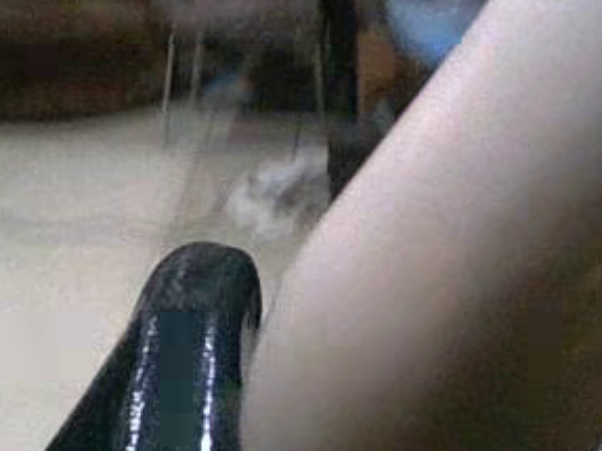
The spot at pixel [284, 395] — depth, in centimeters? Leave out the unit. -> 6.1
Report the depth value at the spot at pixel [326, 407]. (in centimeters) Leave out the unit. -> 5.9
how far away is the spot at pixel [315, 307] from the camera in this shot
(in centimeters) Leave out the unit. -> 5.9
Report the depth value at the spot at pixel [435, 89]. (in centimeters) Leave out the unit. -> 6.3
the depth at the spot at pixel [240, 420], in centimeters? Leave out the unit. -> 6.5
